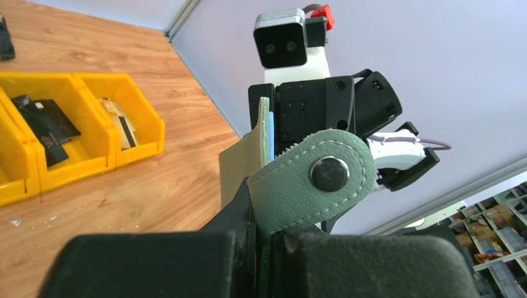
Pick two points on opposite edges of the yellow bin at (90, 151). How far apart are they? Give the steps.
Actual size ≈ 18.3 cm
Edge pixels: (36, 73), (84, 177)
Size in pixels = √((84 − 36)² + (177 − 73)²) = 115 px
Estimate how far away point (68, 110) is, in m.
0.478
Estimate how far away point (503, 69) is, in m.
0.667
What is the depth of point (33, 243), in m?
0.364
